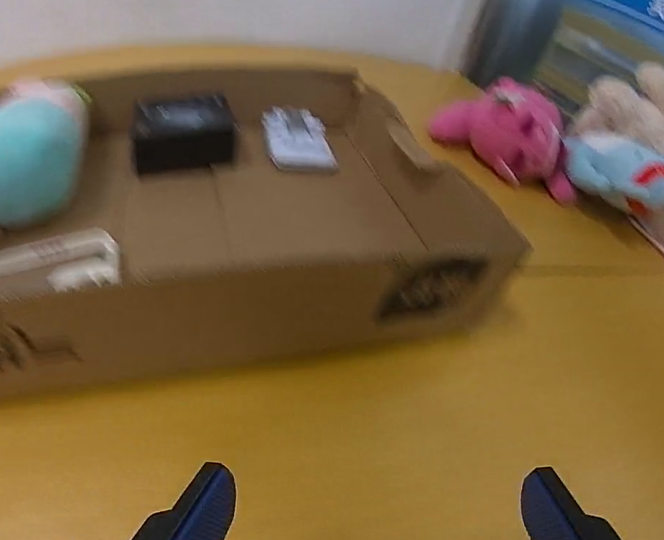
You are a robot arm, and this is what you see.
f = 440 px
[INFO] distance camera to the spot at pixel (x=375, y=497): 0.21 meters
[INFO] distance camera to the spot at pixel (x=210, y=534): 0.09 meters
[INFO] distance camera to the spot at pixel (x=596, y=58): 0.76 meters
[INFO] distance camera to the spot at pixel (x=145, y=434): 0.21 meters
